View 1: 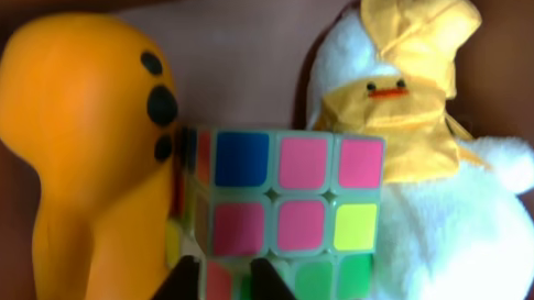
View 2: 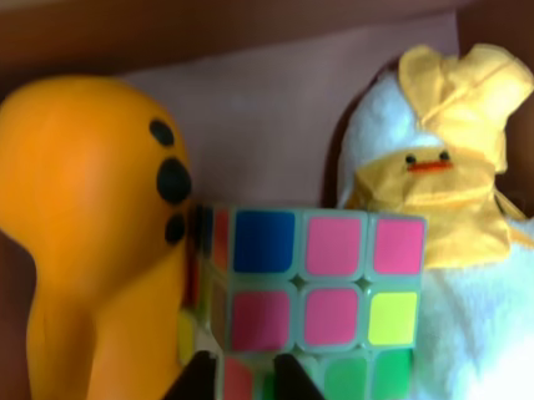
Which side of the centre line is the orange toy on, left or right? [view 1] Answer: left
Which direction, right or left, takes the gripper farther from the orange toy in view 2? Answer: right
